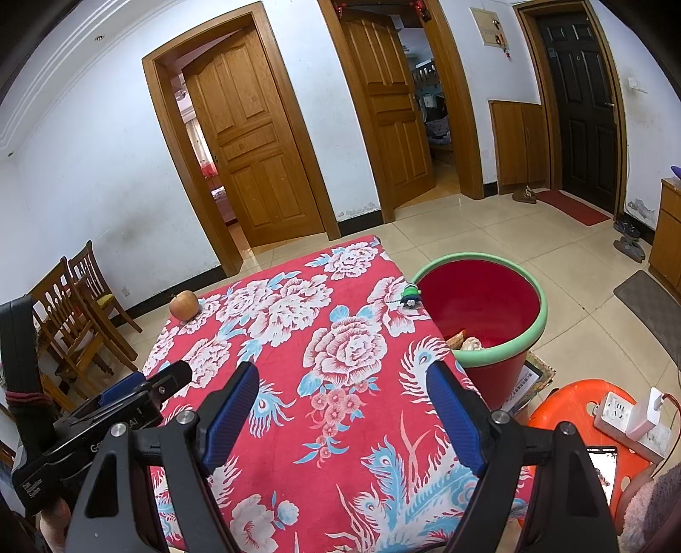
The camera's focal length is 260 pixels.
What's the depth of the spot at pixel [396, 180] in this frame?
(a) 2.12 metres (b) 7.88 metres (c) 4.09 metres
a
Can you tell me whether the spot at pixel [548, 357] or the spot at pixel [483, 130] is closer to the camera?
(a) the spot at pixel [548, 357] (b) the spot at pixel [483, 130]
a
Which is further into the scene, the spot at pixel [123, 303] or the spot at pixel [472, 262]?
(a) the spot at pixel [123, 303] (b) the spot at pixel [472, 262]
a
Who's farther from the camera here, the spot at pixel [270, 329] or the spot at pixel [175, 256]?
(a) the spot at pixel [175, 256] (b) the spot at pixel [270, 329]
a
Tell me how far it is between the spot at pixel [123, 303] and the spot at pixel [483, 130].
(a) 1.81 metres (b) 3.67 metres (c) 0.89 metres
b
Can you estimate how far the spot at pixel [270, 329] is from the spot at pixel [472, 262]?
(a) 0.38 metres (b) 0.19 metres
a
